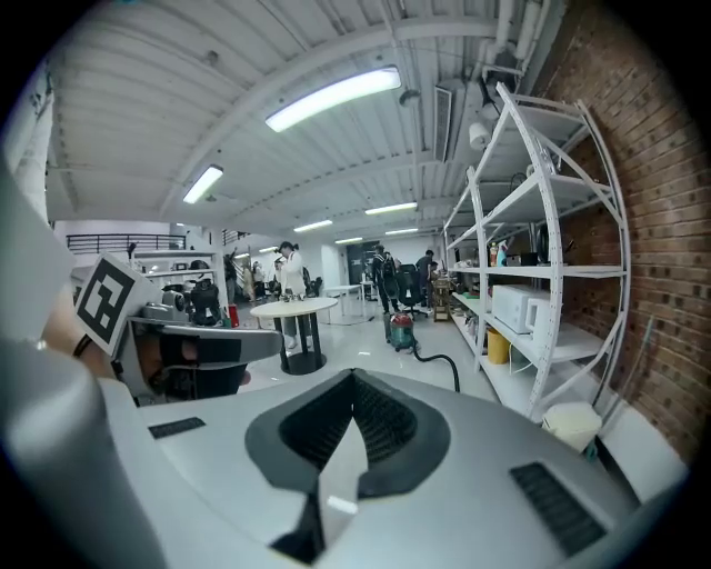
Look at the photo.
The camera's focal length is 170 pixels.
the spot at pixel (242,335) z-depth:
11.6 cm
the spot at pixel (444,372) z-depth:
146.3 cm
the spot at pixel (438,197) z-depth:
379.9 cm
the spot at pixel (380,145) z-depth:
197.9 cm
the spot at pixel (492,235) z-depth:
124.3 cm
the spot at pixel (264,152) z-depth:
183.4 cm
